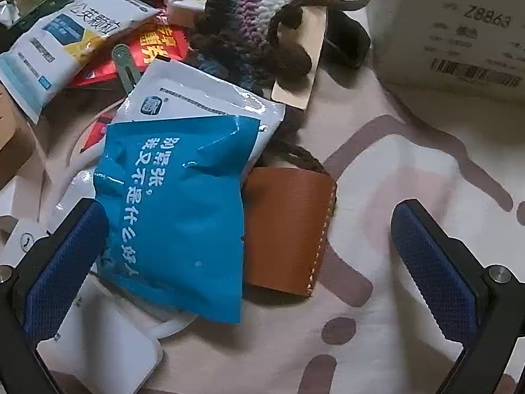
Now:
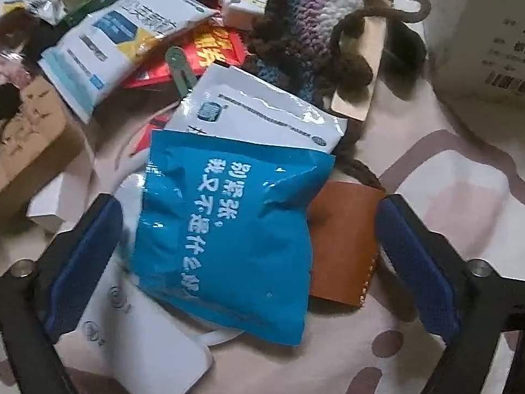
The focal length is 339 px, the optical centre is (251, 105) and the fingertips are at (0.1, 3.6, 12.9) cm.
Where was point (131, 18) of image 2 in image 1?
[78, 20]
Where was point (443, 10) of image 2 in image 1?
out of view
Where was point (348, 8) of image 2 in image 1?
out of view
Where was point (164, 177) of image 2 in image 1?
[112, 163]
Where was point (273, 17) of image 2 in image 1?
[213, 13]
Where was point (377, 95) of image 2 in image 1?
[319, 84]
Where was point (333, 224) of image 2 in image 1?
[278, 212]
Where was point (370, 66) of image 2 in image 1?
[308, 55]
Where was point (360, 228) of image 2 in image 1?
[304, 214]
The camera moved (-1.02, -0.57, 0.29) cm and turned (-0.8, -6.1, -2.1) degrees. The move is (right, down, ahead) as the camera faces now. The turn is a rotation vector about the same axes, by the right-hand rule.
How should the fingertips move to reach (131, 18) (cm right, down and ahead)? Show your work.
Same point in image 1: (78, 20)
Lens distortion: too large to triangulate
Depth by eye ≈ 17.3 cm
Right of the camera ≈ -6.6 cm
Down from the camera ≈ -4.8 cm
From the fingertips = (right, down, depth) − fingertips = (-6.6, -4.8, 17.3) − (0.1, 3.6, 12.9) = (-6.7, -8.4, 4.4) cm
Between the fingers? no
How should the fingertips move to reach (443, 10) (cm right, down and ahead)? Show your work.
Same point in image 1: out of view, so can't triangulate
Depth by eye ≈ 14.9 cm
Right of the camera ≈ 9.9 cm
Down from the camera ≈ -4.9 cm
From the fingertips = (right, down, depth) − fingertips = (9.9, -4.9, 14.9) − (0.1, 3.6, 12.9) = (9.8, -8.5, 2.0) cm
Between the fingers? no
